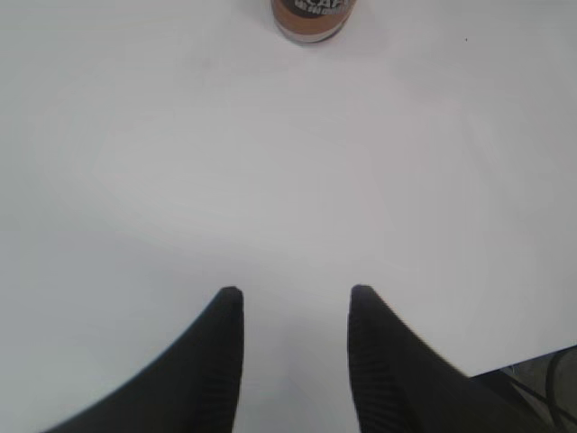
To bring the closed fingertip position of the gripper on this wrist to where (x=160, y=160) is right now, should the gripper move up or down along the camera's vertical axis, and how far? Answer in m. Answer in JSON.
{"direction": "up", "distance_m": 0.060}

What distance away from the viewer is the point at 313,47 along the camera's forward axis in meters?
0.330

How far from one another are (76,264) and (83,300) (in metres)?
0.024

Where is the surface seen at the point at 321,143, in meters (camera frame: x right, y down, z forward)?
(0.024, -0.042, 0.324)

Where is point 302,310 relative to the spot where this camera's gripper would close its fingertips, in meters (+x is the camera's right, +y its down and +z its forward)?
(0.007, 0.045, 0.189)

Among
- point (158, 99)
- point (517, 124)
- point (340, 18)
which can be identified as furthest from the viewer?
point (517, 124)

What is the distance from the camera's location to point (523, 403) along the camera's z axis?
340 millimetres

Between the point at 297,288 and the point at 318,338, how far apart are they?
3.8 centimetres

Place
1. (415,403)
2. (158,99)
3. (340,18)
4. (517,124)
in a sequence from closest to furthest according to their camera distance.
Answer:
(415,403) → (340,18) → (158,99) → (517,124)

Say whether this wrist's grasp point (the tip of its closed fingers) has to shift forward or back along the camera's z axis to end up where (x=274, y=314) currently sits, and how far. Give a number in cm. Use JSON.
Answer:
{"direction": "forward", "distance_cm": 18.7}

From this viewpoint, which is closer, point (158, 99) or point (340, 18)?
point (340, 18)

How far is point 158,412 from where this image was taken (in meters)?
0.065

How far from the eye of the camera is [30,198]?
0.295 meters

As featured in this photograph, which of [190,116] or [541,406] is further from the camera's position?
[541,406]

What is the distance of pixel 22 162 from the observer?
0.971 ft

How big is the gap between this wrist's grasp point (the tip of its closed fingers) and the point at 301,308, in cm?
19.5

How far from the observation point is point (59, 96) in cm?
30.3

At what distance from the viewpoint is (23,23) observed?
30.5 centimetres

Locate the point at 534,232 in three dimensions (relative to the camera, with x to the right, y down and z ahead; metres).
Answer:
(0.185, 0.024, 0.338)

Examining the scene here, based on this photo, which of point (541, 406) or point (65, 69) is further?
point (541, 406)

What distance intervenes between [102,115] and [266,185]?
0.122m

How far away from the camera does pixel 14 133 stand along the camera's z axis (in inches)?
11.70

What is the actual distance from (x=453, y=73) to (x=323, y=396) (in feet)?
0.838

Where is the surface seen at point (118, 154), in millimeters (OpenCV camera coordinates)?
(-116, -32, 304)

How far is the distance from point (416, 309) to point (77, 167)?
25.5cm

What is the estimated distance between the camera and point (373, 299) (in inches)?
4.28

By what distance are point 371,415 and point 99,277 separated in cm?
24.6
